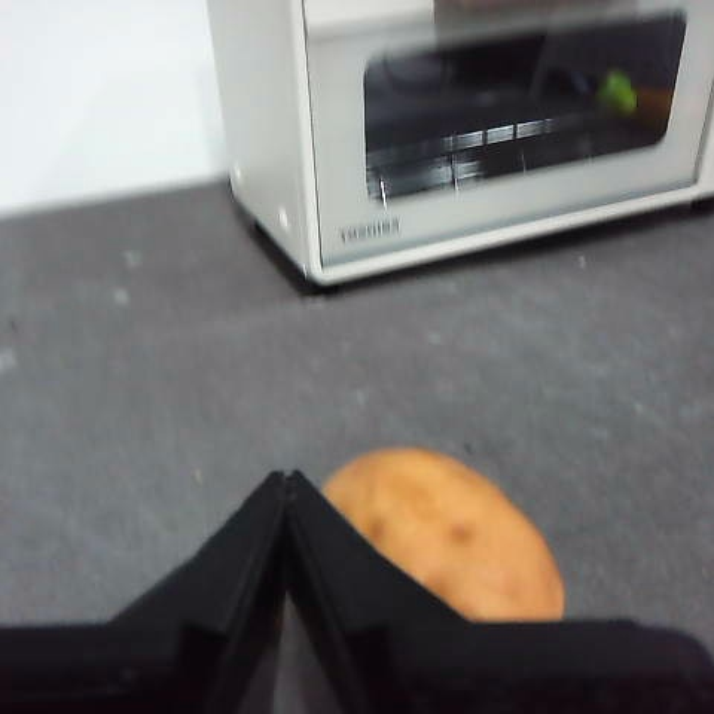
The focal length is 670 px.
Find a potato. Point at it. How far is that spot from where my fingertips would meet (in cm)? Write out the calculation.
Where the fingertips would meet: pixel (290, 520), depth ≈ 12.3 cm
Potato: pixel (445, 530), depth ≈ 20.8 cm
Ahead = object depth − fingertip depth = 20.8 − 12.3 = 8.5 cm
Right of the fingertips ≈ 4.8 cm
Down from the fingertips ≈ 2.3 cm
Distance = √(ahead² + right² + down²) = √(8.5² + 4.8² + 2.3²) = 10.0 cm
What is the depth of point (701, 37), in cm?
43.5
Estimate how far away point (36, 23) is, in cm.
64.5
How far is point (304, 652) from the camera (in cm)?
10.9
